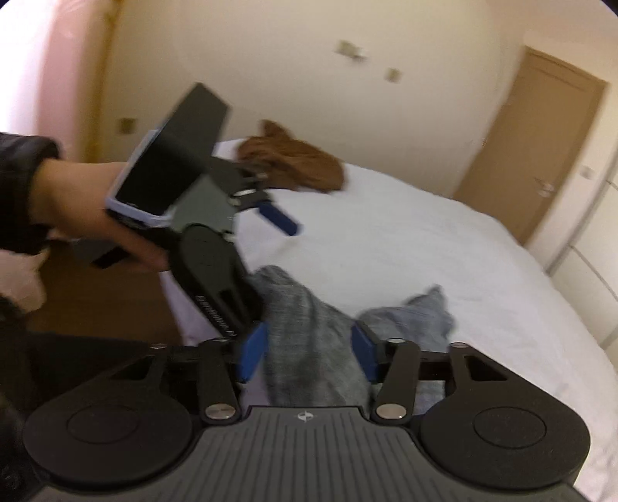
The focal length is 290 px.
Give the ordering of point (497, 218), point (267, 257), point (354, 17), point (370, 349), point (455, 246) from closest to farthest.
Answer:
point (370, 349)
point (267, 257)
point (455, 246)
point (354, 17)
point (497, 218)

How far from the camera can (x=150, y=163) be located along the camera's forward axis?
126mm

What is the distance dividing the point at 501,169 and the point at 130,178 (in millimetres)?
2946

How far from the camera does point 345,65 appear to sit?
1.574m

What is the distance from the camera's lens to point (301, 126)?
1819 mm

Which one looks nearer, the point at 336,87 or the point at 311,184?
the point at 311,184

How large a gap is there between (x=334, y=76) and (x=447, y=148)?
1.327 m

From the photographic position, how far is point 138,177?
0.130 meters

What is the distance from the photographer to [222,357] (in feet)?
0.281

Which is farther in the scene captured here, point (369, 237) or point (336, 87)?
point (336, 87)

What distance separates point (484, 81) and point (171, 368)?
295.2cm

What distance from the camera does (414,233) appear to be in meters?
0.627

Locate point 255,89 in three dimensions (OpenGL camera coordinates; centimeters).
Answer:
(-32.6, 108.6, -154.2)

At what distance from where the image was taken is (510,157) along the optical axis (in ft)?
6.877

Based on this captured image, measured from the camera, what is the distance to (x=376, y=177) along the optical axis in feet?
2.754

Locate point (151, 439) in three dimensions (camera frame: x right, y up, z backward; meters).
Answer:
(-0.031, -0.035, -0.045)

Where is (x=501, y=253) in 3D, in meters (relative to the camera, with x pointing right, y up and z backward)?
(0.640, 0.042, -0.814)

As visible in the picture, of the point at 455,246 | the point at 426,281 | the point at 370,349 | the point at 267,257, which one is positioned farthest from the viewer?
the point at 455,246

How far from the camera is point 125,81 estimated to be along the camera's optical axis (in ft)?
3.967

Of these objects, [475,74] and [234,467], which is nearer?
[234,467]

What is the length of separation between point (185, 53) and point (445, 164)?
7.743 ft

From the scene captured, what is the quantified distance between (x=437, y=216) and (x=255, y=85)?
4.556ft

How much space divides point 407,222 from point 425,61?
186.7cm
